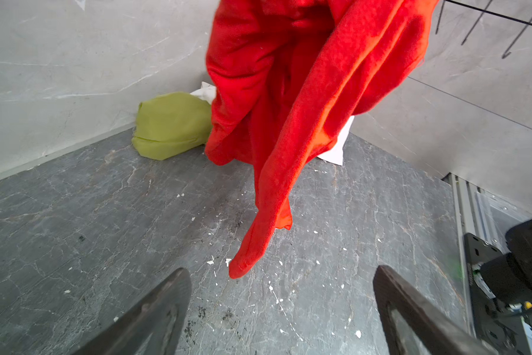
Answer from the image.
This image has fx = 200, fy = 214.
How far apart are the jaw tips and the olive-green cloth located at (174, 126)? Round it. -> 37 cm.
Operator question: how far should I jog the arm left/right and up/down to center on the red cloth located at (322, 83)? Round it. -> 2 cm to the right, 8 cm up.
How far should the end effector advance along its axis to be level with the red cloth located at (322, 83)? Round it. -> 6 cm.
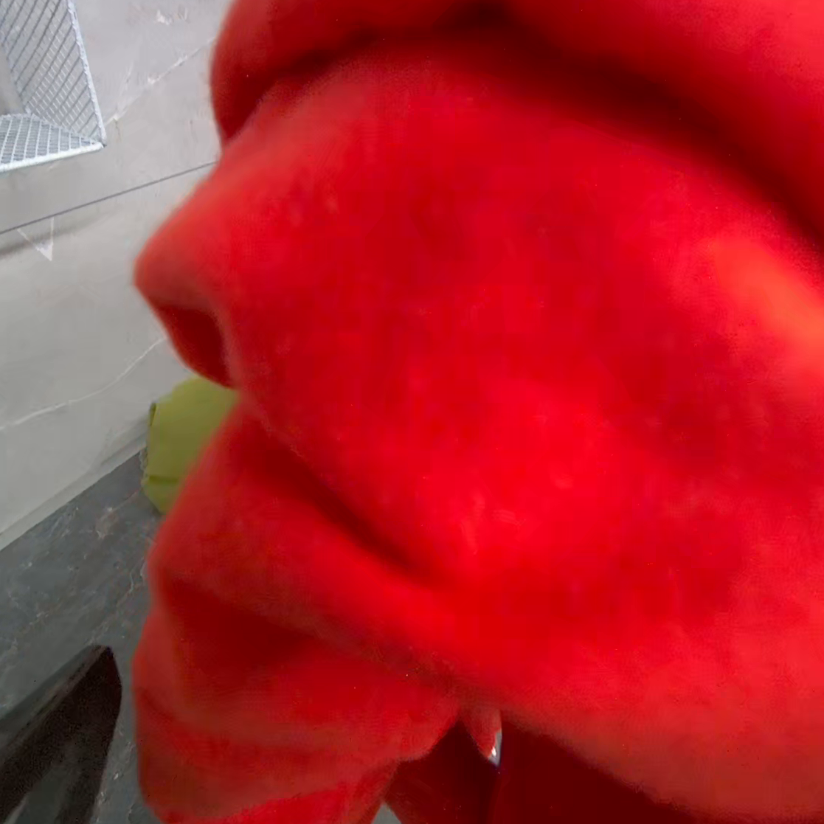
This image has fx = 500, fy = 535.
How far apart are the jaw tips and the olive-green cloth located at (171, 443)? Round it. -> 39 cm.
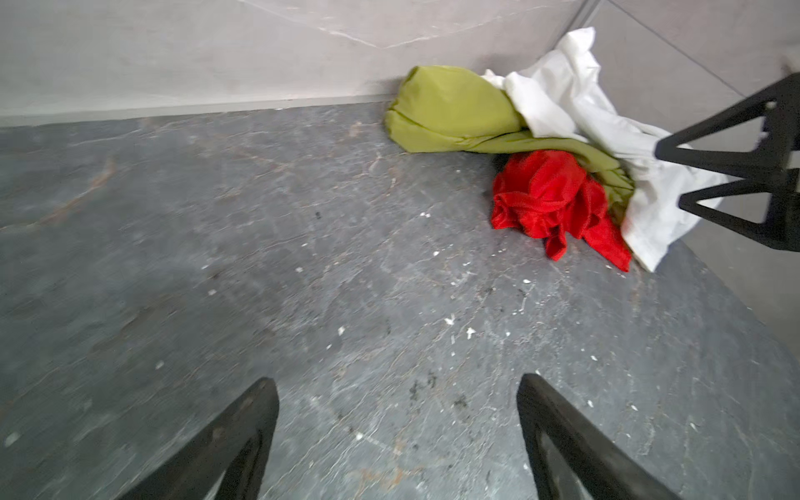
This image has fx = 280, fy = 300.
How far apart are the jaw tips and the olive-green cloth located at (448, 111)? Round it. -> 36 cm.
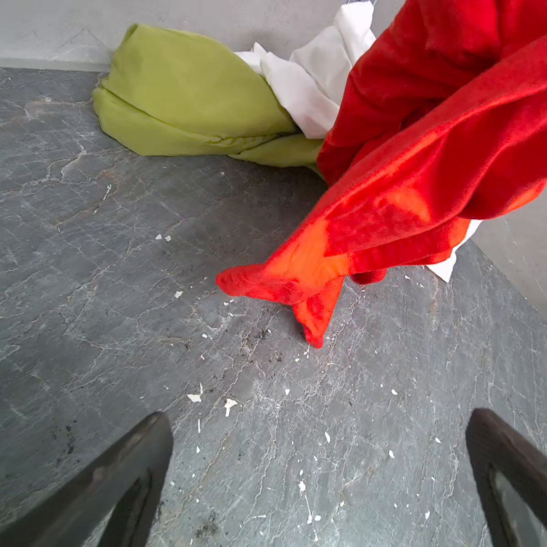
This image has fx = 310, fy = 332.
How far apart are the jaw tips and the olive-green cloth located at (183, 99)? Round it. -> 30 cm.
